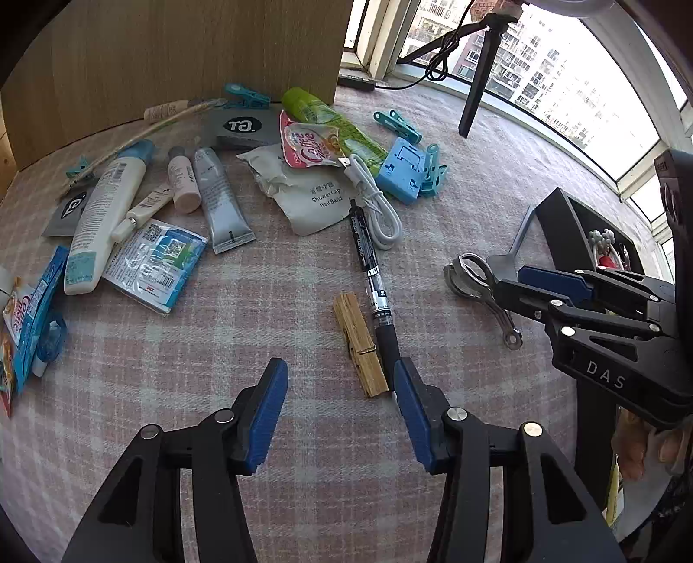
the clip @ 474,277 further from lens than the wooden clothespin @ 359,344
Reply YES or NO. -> YES
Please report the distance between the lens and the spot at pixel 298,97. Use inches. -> 8.5
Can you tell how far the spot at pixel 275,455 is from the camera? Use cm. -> 12.0
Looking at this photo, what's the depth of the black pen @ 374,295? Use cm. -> 16.7
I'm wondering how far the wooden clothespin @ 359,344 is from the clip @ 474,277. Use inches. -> 4.2
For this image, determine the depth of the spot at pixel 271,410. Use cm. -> 9.0
